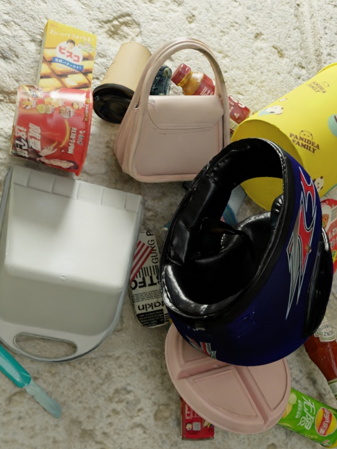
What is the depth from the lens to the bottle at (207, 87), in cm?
108.2
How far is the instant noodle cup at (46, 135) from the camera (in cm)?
87.7
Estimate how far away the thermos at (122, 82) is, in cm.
98.4
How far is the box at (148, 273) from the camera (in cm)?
94.0
